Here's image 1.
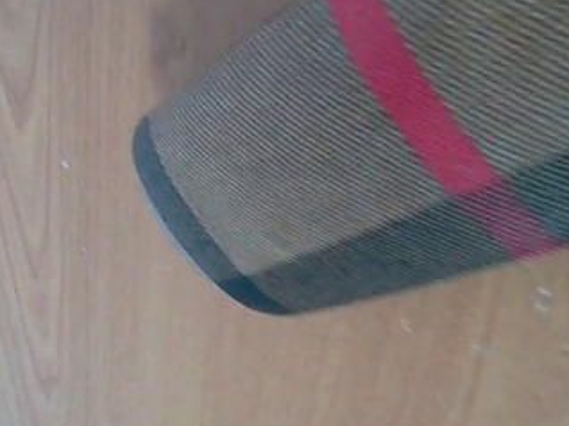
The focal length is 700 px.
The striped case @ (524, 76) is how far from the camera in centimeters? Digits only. 9.7
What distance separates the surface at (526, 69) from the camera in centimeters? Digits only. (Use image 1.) 9.6
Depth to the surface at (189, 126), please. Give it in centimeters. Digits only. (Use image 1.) 14.2
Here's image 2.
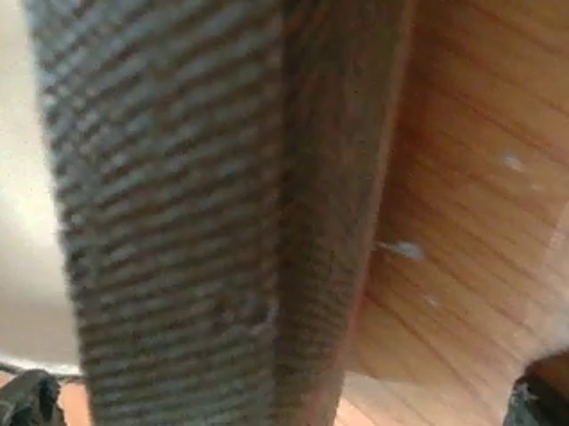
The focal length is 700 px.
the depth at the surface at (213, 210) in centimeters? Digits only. 6.6
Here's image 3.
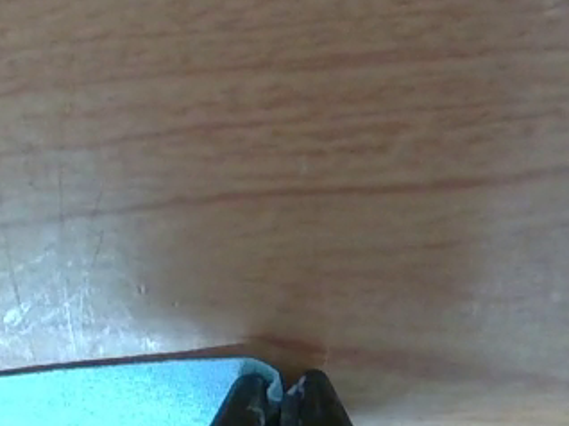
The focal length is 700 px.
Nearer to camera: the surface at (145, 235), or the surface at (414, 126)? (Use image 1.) surface at (414, 126)
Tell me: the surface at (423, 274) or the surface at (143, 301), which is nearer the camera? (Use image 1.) surface at (423, 274)
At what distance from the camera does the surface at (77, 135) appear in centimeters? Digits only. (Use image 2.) 6.2
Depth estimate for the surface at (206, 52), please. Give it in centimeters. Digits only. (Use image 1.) 18.2
